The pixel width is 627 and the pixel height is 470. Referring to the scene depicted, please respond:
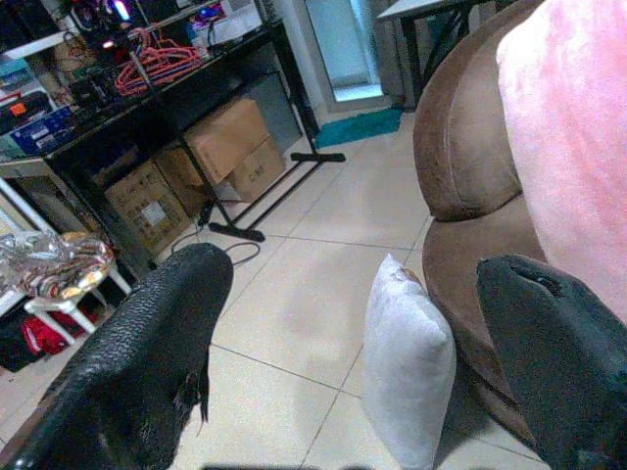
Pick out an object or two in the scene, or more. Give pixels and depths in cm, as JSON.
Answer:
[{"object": "grey pillow", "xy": [407, 367], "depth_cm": 69.7}]

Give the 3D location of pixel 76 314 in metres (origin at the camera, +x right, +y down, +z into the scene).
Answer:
(-0.820, 0.271, 1.338)

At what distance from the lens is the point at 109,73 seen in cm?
146.6

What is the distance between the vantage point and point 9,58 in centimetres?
148.7

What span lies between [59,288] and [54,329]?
0.834 feet

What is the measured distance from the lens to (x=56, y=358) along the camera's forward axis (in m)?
1.472

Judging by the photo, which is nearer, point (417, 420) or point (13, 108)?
point (417, 420)

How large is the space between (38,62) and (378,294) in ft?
5.890

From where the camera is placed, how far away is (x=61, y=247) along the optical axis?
1.276 meters

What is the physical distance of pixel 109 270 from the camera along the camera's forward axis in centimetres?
139.0

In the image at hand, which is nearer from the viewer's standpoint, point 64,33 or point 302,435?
point 302,435

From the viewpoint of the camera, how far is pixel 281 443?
97.0 centimetres

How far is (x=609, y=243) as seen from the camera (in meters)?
0.353

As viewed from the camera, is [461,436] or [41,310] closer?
[461,436]

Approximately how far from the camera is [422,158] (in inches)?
31.12

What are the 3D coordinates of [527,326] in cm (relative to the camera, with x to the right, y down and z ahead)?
(4.1, 1.8, 7.8)

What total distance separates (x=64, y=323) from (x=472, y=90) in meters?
1.574

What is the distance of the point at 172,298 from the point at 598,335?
0.070 metres
